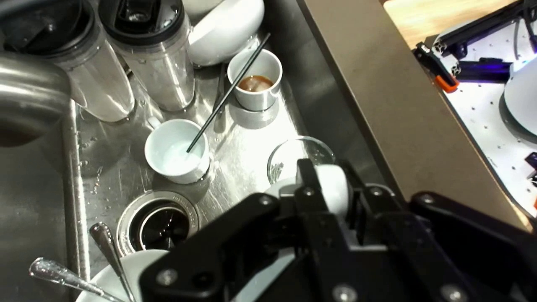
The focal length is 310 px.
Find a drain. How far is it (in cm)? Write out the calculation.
Position in the image: (157, 225)
Edge pixels: (117, 226), (196, 215)
Span in the image = √((196 − 117)² + (226 − 215)²) = 80 px
Real span ≈ 11.7 cm
Depth = focal length × real span / span in the image = 310 × 11.7 / 80 = 45.3 cm
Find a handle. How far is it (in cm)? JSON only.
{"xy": [99, 230], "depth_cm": 37.3}
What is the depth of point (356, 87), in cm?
34.2
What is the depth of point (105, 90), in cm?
44.4
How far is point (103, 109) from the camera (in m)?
0.480
